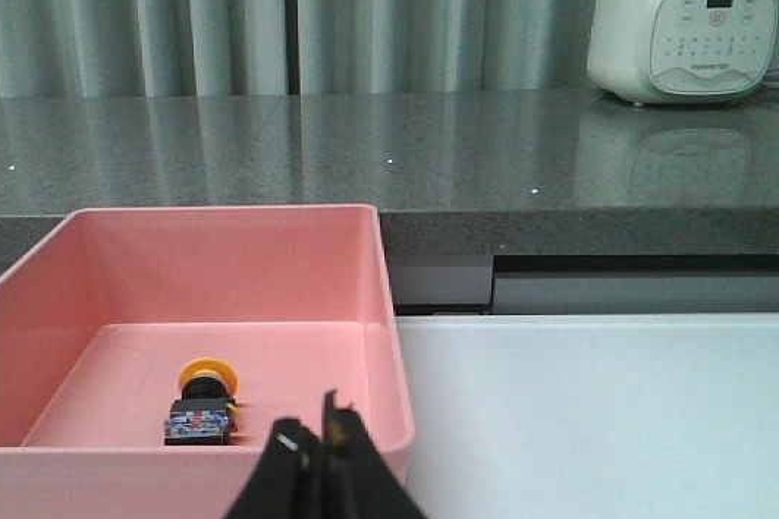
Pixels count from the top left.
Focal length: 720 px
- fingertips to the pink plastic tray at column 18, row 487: 215 mm.
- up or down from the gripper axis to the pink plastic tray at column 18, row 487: Down.
